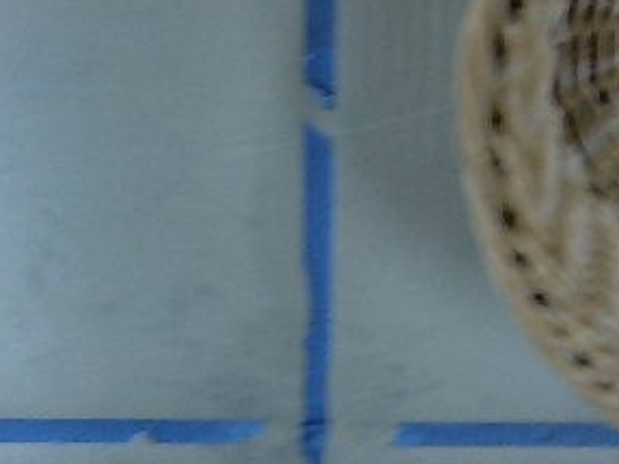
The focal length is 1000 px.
estimated 3D distance, the surface at (568,460) to the surface at (162,106)	191mm
the surface at (568,460) distance from viewpoint	364mm
depth reading for the surface at (497,143)	251mm
true distance the surface at (458,193) to the surface at (523,203)	65mm
